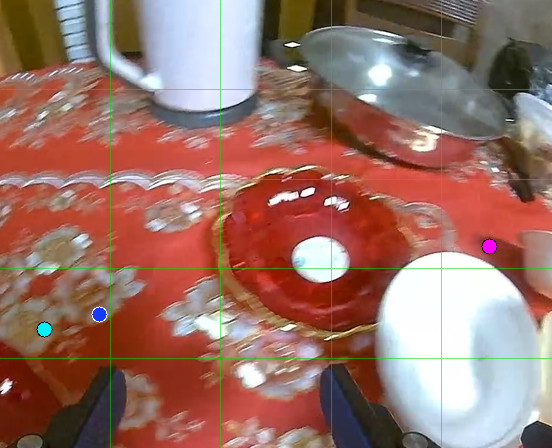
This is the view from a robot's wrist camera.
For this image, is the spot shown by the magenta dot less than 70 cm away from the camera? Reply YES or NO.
YES.

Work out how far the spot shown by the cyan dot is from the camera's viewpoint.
23 cm.

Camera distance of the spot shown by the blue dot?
25 cm.

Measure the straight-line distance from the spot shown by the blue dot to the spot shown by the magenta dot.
38 cm.

